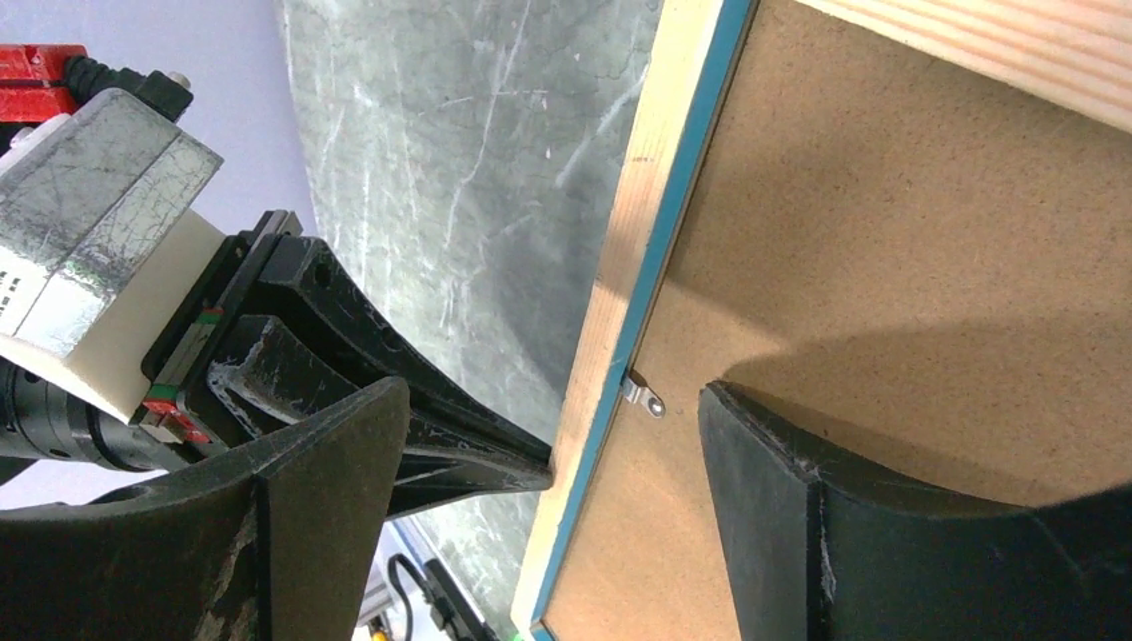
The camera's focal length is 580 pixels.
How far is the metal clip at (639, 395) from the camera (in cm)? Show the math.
Real size: about 1.6 cm
Edge pixels: (624, 378), (659, 417)
Apparent size = sqrt((659 - 624)^2 + (417 - 378)^2) = 52 px
Depth = focal length * real size / apparent size = 580 * 1.6 / 52 = 17.8 cm
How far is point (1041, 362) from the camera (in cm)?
9.1
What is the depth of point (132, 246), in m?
0.106
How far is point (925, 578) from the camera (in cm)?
5.4
